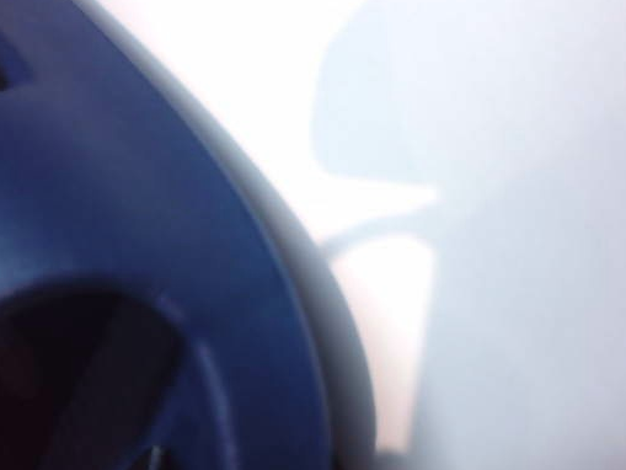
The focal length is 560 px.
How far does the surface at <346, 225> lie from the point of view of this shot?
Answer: 9.2 cm
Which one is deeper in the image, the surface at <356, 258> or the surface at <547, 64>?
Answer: the surface at <356, 258>
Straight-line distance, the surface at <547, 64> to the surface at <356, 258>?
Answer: 4.0 cm
